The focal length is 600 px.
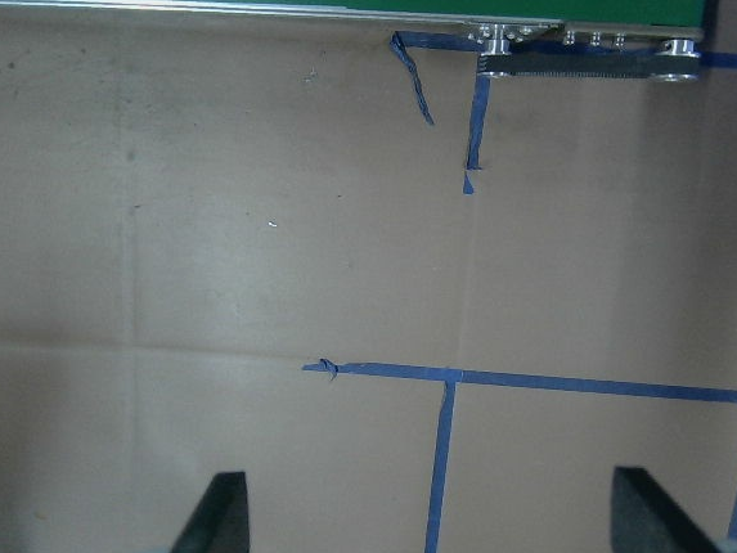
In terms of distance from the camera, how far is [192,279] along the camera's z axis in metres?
0.453

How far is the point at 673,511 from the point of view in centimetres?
12.1

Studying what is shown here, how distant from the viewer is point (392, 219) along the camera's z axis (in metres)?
0.435

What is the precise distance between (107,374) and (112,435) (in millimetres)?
51

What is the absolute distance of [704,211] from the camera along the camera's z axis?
0.423m

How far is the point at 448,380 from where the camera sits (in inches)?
18.11

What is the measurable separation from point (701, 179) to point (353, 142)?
9.80 inches

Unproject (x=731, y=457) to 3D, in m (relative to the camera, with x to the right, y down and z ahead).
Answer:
(0.284, 0.142, 0.463)

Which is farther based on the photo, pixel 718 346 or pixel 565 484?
pixel 565 484

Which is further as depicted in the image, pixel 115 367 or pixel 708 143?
pixel 115 367

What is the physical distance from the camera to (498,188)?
42.6cm

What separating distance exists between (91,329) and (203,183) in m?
0.146

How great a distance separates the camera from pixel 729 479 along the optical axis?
0.467 metres

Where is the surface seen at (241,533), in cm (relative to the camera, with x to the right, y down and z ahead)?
(-3.0, 6.0, 14.1)

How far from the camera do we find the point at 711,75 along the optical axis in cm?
40.2

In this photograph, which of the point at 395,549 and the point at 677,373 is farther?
the point at 395,549

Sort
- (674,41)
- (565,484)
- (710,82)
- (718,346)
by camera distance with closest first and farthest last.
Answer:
(674,41), (710,82), (718,346), (565,484)

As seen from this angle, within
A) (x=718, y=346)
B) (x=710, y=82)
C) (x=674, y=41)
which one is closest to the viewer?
(x=674, y=41)

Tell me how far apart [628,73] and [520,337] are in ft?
0.654

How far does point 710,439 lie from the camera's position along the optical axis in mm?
460

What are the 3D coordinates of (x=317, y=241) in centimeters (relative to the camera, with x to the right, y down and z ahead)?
(-3.8, -2.6, 44.2)

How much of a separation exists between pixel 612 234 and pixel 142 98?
35.0 centimetres

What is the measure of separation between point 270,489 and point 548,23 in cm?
39.5
